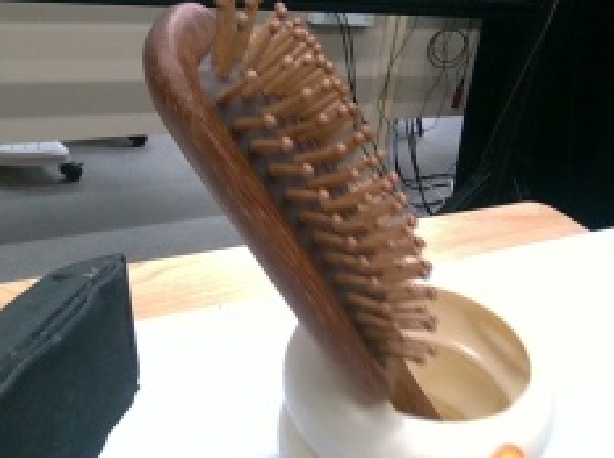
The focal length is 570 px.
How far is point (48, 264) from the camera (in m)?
1.428
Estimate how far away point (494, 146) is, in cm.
144.3
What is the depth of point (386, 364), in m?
0.170
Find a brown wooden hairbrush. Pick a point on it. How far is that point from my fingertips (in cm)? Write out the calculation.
Where the fingertips would meet: at (384, 280), depth ≈ 11.4 cm
Brown wooden hairbrush: at (259, 111), depth ≈ 13.5 cm
Forward = object depth - fingertip depth = 13.5 - 11.4 = 2.1 cm
Right of the fingertips ≈ -2.8 cm
Down from the fingertips ≈ -3.8 cm
Distance = sqrt(forward^2 + right^2 + down^2) = sqrt(2.1^2 + (-2.8)^2 + (-3.8)^2) = 5.2 cm
